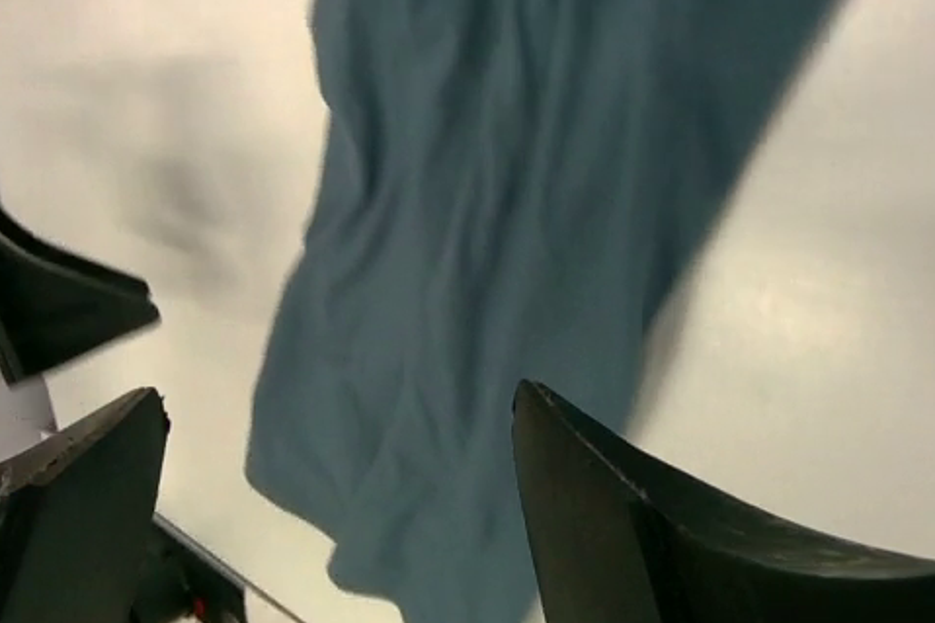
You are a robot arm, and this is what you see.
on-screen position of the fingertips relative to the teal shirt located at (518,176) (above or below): Below.
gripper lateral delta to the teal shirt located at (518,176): 2.5 inches to the right.
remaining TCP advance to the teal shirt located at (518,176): 5.7 inches.
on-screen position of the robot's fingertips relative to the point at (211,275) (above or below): Below.
